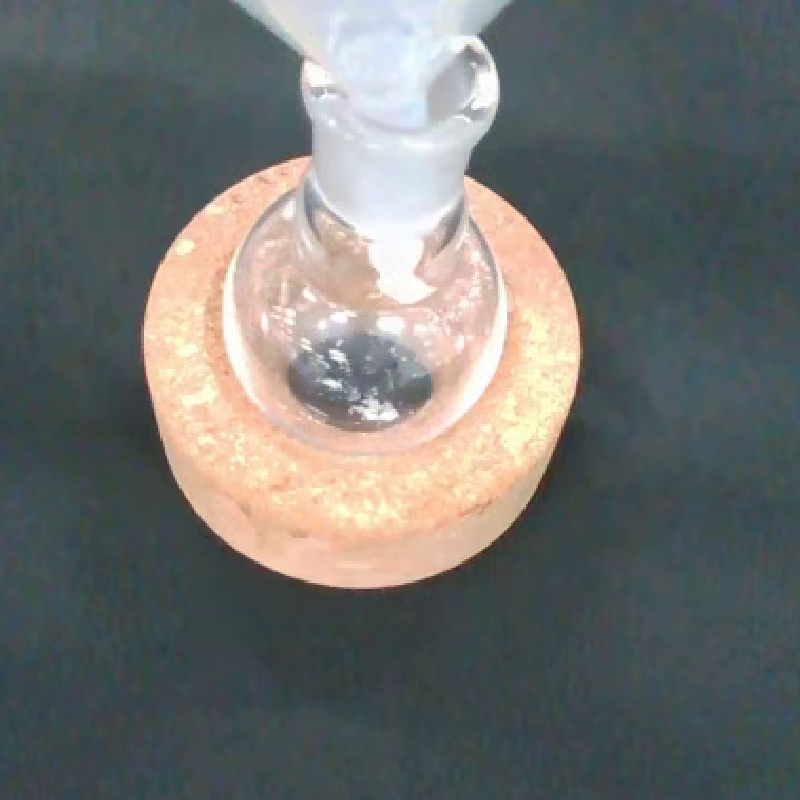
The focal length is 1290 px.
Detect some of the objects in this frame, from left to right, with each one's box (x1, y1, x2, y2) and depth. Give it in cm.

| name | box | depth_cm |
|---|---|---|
| cork ring stand | [144, 158, 580, 589] | 21.5 |
| clear glass flask | [222, 38, 507, 454] | 20.9 |

